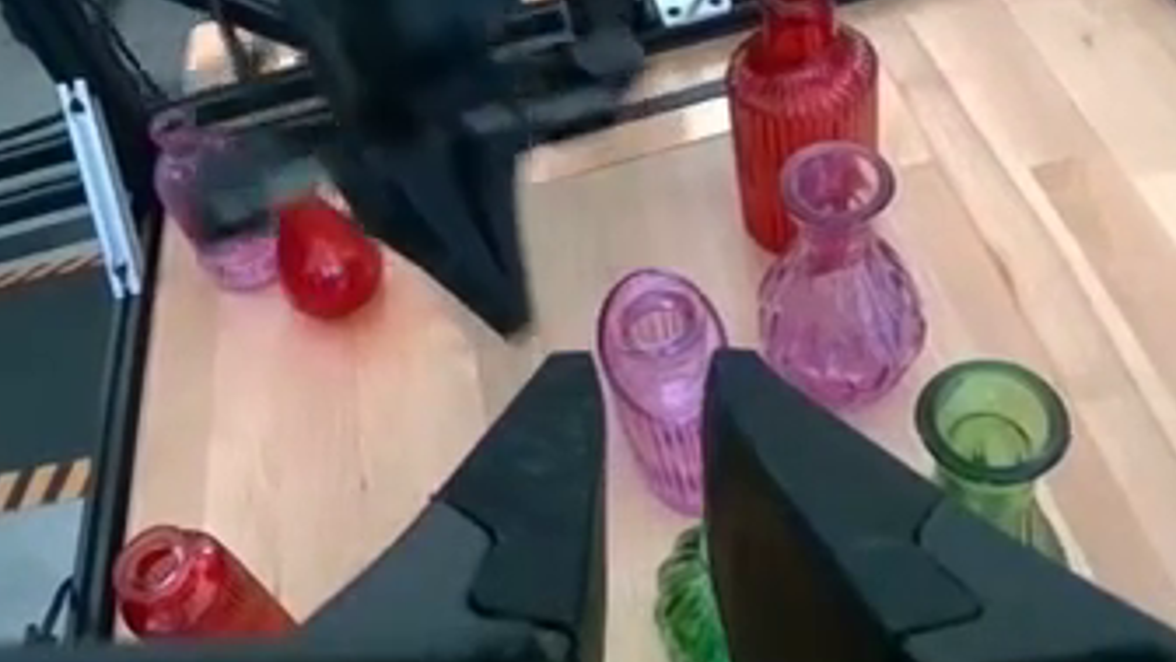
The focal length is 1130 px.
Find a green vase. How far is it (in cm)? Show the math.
Pixel: (988, 415)
Endpoints: (934, 459), (1053, 462)
Size in pixels = sqrt((1053 - 934)^2 + (462 - 459)^2) = 119 px
Physical size ≈ 2.8 cm
Distance from the camera = focal length * physical size / size in pixels = 1130 * 2.8 / 119 = 26.6 cm
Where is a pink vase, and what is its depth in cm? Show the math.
Pixel: (838, 299)
Endpoints: (768, 276), (908, 276)
Size in pixels = 908 - 768 = 140 px
Physical size ≈ 4.9 cm
Distance from the camera = focal length * physical size / size in pixels = 1130 * 4.9 / 140 = 39.5 cm
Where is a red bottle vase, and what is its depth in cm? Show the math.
Pixel: (187, 590)
Endpoints: (113, 581), (257, 581)
Size in pixels = 257 - 113 = 144 px
Physical size ≈ 6.2 cm
Distance from the camera = focal length * physical size / size in pixels = 1130 * 6.2 / 144 = 48.7 cm
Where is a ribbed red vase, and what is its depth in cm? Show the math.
Pixel: (799, 71)
Endpoints: (729, 106), (876, 106)
Size in pixels = 876 - 729 = 147 px
Physical size ≈ 5.7 cm
Distance from the camera = focal length * physical size / size in pixels = 1130 * 5.7 / 147 = 43.8 cm
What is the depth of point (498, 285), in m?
0.410
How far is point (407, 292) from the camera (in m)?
0.727
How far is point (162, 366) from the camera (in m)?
0.734
